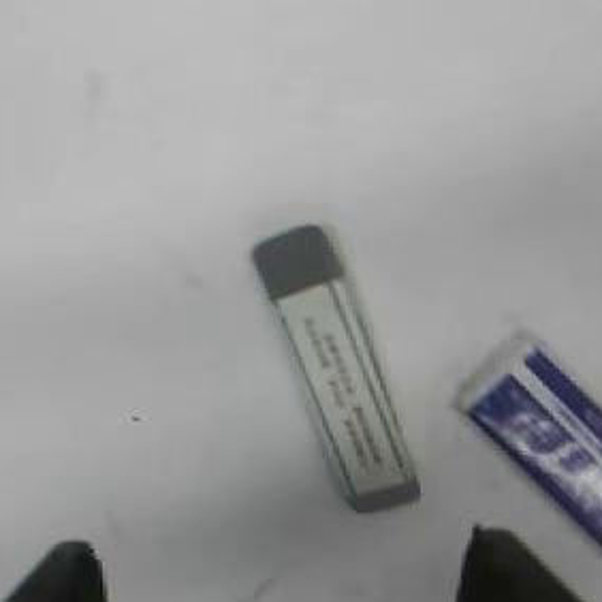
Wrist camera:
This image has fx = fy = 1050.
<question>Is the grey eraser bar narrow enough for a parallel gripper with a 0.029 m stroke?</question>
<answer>Yes.</answer>
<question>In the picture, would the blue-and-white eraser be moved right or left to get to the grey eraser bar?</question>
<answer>Left.</answer>
